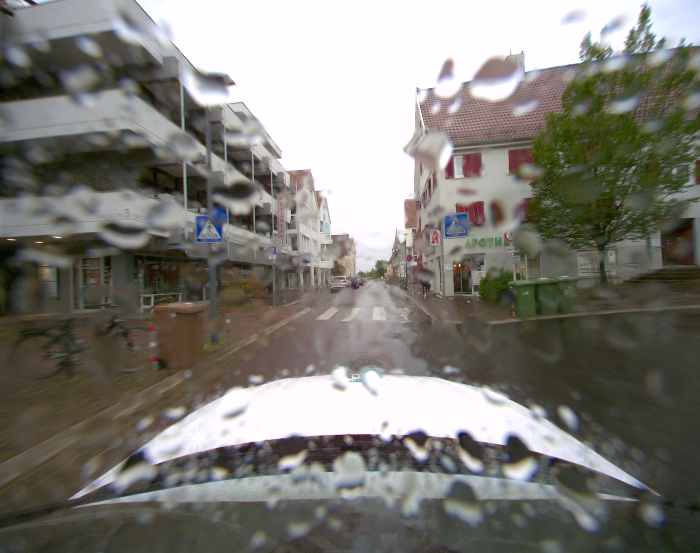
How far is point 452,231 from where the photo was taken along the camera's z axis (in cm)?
1050

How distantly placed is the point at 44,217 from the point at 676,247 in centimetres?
2786

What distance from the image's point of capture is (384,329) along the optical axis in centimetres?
723

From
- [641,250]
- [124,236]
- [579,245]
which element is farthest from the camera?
[641,250]

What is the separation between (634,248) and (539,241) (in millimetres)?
4271

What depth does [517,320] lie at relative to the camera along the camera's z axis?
7.67 meters

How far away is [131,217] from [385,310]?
10110 mm

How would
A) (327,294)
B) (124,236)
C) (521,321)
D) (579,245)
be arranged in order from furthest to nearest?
(327,294)
(579,245)
(124,236)
(521,321)

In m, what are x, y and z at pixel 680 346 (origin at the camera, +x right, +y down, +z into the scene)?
(5.26, 1.13, 4.24)

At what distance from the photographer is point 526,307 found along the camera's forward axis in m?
7.75

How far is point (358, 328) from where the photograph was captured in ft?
25.0

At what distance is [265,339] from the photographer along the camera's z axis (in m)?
6.49

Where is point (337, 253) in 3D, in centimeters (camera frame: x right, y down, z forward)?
(-379, -446, 5575)

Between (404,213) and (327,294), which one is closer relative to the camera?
(404,213)

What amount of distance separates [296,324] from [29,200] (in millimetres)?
13288

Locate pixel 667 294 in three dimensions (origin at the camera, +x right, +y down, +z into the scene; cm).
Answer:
(1070, 64, 896)

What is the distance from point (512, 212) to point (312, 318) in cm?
1170

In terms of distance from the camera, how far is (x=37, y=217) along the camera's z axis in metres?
9.52

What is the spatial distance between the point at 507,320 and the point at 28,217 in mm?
16662

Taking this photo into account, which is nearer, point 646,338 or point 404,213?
point 646,338

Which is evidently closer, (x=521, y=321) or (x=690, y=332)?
(x=690, y=332)

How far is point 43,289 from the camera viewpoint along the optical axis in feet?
36.6

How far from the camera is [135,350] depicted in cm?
418
